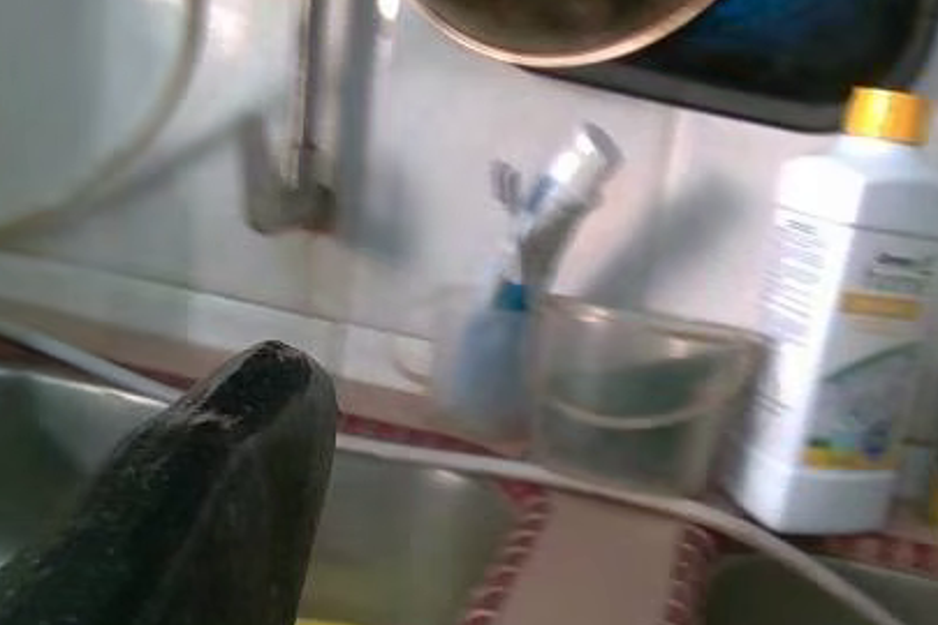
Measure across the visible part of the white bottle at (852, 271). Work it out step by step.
True size ≈ 22.8 cm
Edges: (787, 530), (897, 93)
Size in pixels = √((897 − 787)² + (530 − 93)²) = 451 px
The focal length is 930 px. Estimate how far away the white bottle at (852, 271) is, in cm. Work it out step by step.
Distance = focal length × true size / size in pixels = 930 × 22.8 / 451 = 47.0 cm
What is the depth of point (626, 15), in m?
0.485
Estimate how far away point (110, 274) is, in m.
0.641
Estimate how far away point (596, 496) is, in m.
0.488
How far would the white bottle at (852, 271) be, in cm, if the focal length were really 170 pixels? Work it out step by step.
Distance = focal length × true size / size in pixels = 170 × 22.8 / 451 = 8.6 cm
